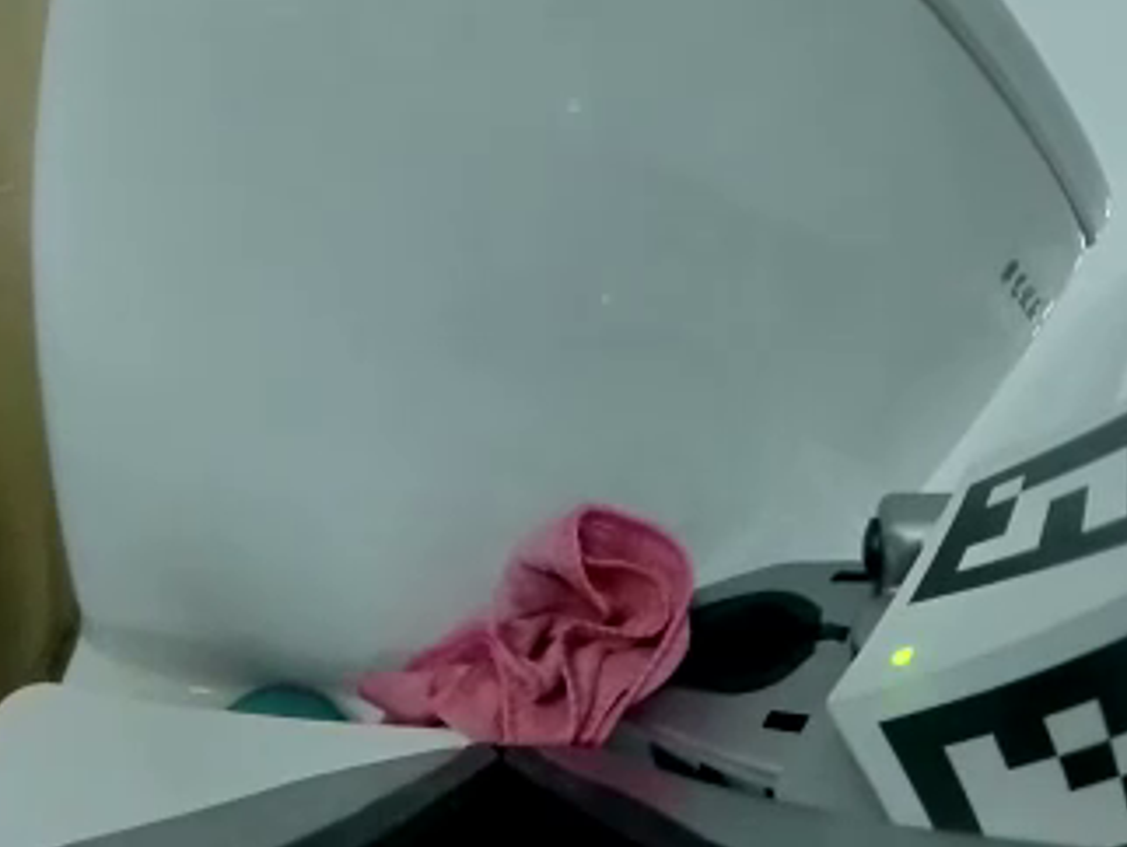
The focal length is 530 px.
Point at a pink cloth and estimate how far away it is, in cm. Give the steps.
Location: (586, 631)
Edge pixels: (461, 729), (677, 545)
Span in pixels = √((677 - 461)² + (729 - 545)²) = 284 px
Actual span ≈ 9.4 cm
Depth = focal length · actual span / span in pixels = 530 · 9.4 / 284 = 17.5 cm
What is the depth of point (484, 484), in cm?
16.2
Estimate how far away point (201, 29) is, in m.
0.078
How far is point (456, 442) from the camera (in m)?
0.151
